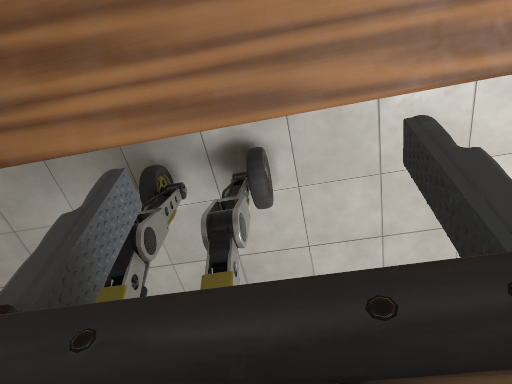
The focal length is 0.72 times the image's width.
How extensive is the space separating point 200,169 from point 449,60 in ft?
3.406

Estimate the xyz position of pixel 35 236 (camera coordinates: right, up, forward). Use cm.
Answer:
(-93.0, -18.8, 157.2)

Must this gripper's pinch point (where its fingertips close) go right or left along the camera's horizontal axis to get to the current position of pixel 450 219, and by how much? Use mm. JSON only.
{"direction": "right", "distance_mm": 53}

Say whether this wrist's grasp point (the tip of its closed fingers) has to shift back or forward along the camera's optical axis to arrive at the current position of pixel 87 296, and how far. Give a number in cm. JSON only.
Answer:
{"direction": "back", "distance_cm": 3.7}

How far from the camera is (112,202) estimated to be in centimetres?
13.9

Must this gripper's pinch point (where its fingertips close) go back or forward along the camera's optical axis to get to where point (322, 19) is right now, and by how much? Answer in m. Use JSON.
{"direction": "forward", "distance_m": 0.251}

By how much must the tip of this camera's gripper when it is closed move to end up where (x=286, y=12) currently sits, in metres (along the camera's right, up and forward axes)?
(0.030, 0.182, 0.248)

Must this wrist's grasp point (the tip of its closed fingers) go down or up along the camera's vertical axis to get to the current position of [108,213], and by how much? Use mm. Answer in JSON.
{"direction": "down", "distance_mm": 19}

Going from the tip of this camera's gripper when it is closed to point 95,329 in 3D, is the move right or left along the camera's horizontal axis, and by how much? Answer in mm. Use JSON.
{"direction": "left", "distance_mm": 31}

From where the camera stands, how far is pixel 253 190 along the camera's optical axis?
1.166 m

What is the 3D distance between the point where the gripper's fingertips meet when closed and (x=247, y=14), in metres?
0.309

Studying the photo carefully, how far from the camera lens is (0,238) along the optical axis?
1.585 meters

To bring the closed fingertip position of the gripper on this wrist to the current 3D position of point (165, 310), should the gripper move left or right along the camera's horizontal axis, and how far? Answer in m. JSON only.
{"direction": "left", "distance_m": 0.019}

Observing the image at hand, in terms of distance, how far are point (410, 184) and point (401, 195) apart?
5.4 centimetres

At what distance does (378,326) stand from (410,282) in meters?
0.010

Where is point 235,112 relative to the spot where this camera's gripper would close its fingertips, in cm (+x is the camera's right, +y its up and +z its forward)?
(-2.8, 8.8, 31.2)

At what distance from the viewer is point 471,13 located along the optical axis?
0.396 meters

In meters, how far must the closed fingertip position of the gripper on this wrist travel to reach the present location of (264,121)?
1.129

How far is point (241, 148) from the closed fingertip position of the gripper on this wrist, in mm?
1174

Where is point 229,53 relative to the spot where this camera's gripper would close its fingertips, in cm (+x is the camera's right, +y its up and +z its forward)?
(-3.3, 14.7, 27.3)
